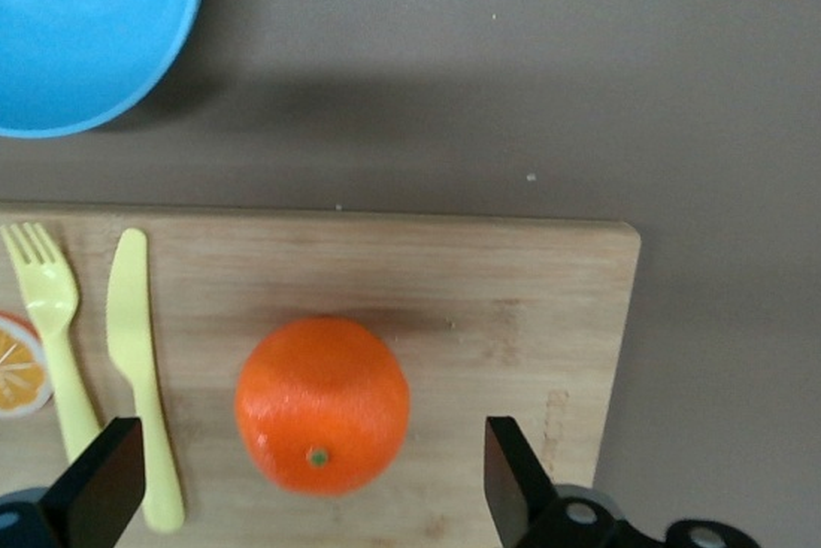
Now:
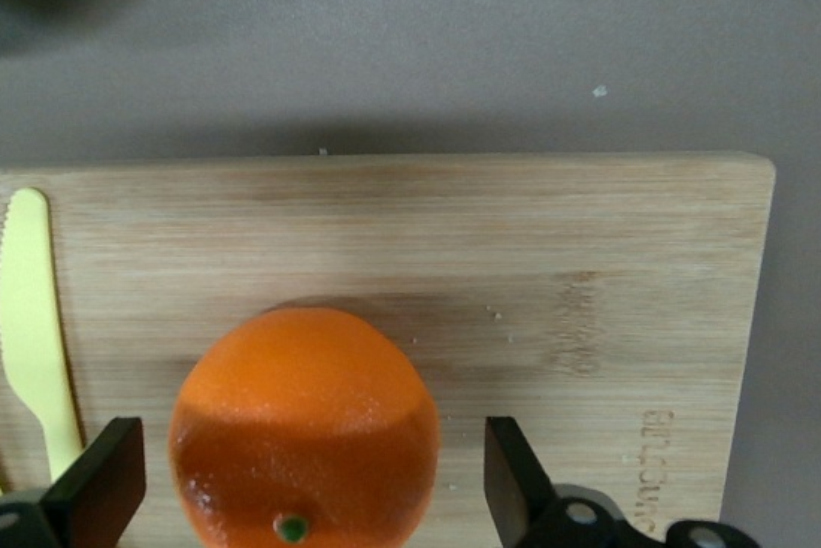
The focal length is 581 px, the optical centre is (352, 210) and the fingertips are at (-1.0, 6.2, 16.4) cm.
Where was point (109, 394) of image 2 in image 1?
[181, 368]
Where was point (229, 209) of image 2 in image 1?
[273, 248]
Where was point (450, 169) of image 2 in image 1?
[426, 229]
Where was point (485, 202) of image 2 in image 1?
[449, 251]
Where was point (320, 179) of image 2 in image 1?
[337, 231]
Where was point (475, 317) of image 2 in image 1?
[438, 325]
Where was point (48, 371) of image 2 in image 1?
[139, 351]
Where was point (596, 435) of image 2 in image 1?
[516, 405]
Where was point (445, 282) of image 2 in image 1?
[419, 302]
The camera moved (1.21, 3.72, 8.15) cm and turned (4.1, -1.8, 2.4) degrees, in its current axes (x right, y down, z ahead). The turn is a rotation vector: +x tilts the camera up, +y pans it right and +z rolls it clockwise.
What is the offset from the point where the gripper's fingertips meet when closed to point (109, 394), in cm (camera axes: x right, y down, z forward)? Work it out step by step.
In image 1: (181, 368)
Lens distortion: small
Without the rotation = (181, 368) rotated by (-4.1, 1.8, -2.4) degrees = (205, 419)
Disparity in x = 205 - 109 = 96 px
Pixels from centre = 205 - 352 = -147 px
Depth = (focal length * move right - pixels from centre * move ahead) / disparity = (581 * 1.21 - (-147) * 8.15) / 96 = (703.01 - (-1198.05)) / 96 = 1901.06 / 96 = 19.8 cm
Right of the camera = (x - centre x) * depth / focal length = (109 - 352) * 19.8 / 581 = -8.3 cm
Down from the camera = (y - centre y) * depth / focal length = (394 - 210) * 19.8 / 581 = 6.3 cm
Offset = (right, down, depth) - fingertips = (-8.3, 6.3, 19.8) - (-1.0, 6.2, 16.4) = (-7.3, 0.1, 3.4) cm
Would closing now pinch that exact spot? no
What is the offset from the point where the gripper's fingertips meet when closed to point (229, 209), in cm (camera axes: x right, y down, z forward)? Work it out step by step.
In image 1: (273, 248)
Lens distortion: small
Without the rotation = (273, 248) rotated by (-4.1, 1.8, -2.4) degrees = (294, 293)
Disparity in y = 293 - 209 = 84 px
Pixels from centre = 293 - 210 = 83 px
Depth = (focal length * move down - pixels from centre * move ahead) / disparity = (581 * 3.72 - 83 * 8.15) / 84 = (2161.32 - 676.45) / 84 = 1484.87 / 84 = 17.7 cm
Right of the camera = (x - centre x) * depth / focal length = (229 - 352) * 17.7 / 581 = -3.7 cm
Down from the camera = (y - centre y) * depth / focal length = (209 - 210) * 17.7 / 581 = 0.0 cm
Offset = (right, down, depth) - fingertips = (-3.7, 0.0, 17.7) - (-1.0, 6.2, 16.4) = (-2.7, -6.2, 1.3) cm
Would closing now pinch that exact spot? no
